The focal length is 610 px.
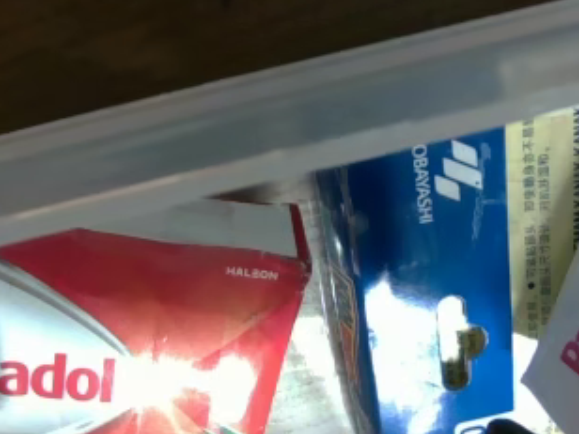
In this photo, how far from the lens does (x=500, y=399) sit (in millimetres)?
133

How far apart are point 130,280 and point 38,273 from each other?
16 millimetres

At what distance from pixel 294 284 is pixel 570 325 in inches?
2.00

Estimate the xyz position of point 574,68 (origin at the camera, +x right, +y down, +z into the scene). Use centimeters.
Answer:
(5.2, -2.7, 12.0)

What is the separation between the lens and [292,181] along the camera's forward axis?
4.70 inches

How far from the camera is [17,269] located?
99 mm

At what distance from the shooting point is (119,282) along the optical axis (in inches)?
4.03

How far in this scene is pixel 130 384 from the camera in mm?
105

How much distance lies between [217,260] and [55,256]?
28 millimetres

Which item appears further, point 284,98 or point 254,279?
point 284,98

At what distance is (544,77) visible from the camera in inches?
4.65

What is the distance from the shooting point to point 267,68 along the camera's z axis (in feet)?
0.439

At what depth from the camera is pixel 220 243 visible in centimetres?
10.6

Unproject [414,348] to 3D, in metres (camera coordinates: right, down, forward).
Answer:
(0.025, 0.027, 0.125)

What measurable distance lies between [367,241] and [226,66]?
4.9cm

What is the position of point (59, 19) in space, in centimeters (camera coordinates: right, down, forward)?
(-4.8, -4.1, 12.3)

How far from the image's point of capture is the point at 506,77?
12.0 cm

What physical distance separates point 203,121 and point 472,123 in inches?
2.12

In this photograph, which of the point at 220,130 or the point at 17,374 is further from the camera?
the point at 220,130

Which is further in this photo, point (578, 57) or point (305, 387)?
point (305, 387)

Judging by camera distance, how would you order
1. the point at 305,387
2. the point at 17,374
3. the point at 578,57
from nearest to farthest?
1. the point at 17,374
2. the point at 578,57
3. the point at 305,387

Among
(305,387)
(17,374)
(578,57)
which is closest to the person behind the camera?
(17,374)

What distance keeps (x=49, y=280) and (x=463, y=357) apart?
0.083 meters
